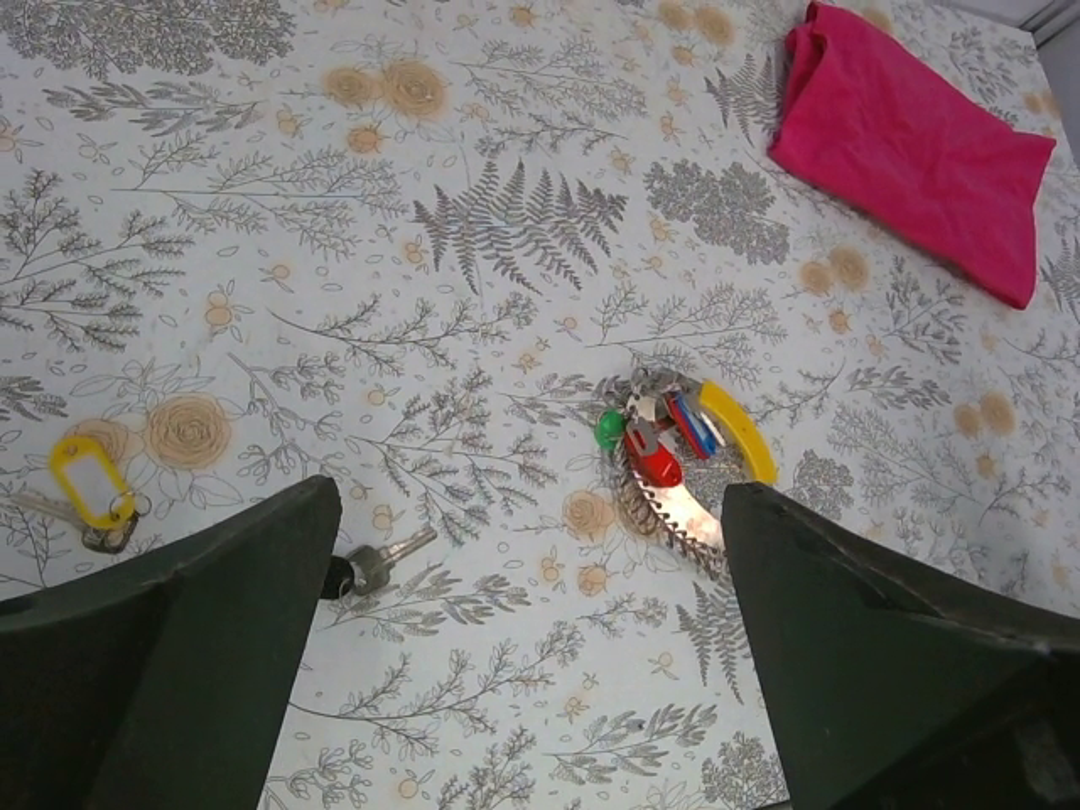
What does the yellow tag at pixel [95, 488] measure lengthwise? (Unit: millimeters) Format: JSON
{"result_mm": 50}
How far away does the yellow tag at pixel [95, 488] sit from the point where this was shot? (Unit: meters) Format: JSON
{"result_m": 0.31}
